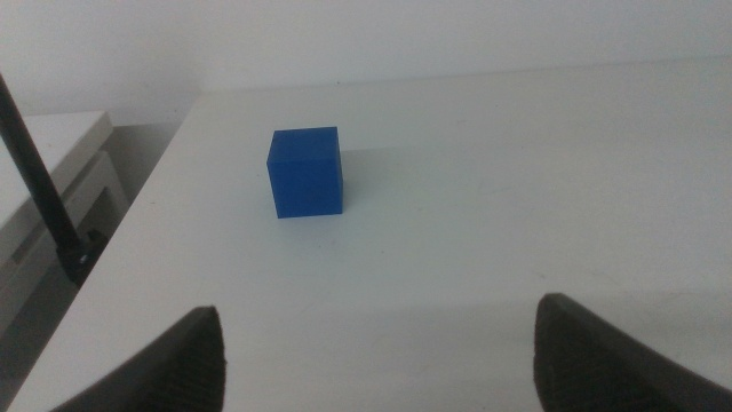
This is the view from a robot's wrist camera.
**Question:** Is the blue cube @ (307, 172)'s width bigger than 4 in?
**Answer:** no

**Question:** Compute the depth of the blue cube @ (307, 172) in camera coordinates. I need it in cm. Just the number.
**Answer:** 37.2

